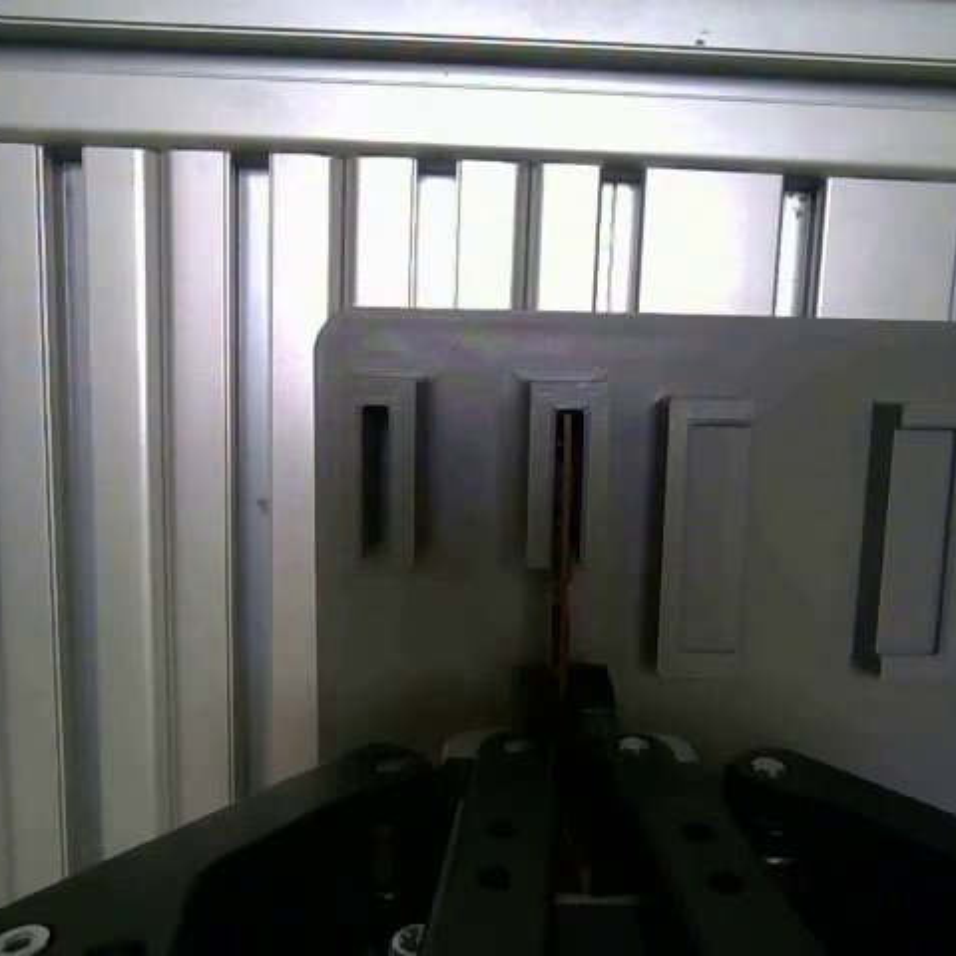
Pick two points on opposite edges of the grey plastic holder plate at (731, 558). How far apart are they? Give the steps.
Actual size ≈ 9.7 cm
Opposite edges: (720, 758), (732, 318)
Size in the image = √((732 − 720)² + (758 − 318)²) = 440 px
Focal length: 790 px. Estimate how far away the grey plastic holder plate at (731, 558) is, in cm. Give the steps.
Depth = focal length × actual size / size in the image = 790 × 9.7 / 440 = 17.4 cm
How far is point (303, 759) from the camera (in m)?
0.18
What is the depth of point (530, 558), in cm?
15.9
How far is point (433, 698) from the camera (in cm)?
17.3
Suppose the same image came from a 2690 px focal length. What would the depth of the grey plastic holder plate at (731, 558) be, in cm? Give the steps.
Depth = focal length × actual size / size in the image = 2690 × 9.7 / 440 = 59.3 cm
